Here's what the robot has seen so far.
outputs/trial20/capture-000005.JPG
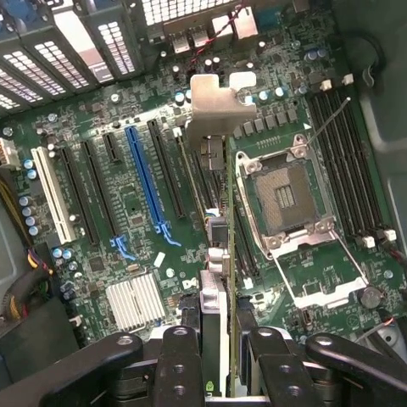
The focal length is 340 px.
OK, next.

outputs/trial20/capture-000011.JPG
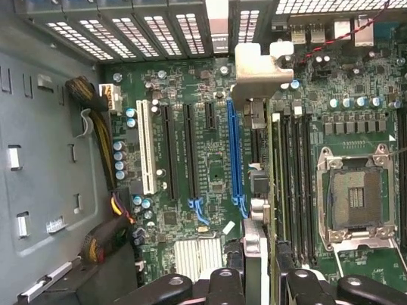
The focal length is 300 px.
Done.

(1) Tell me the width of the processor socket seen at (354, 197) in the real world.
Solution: roughly 7.6 cm
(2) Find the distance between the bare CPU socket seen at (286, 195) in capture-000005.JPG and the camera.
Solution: roughly 30.4 cm
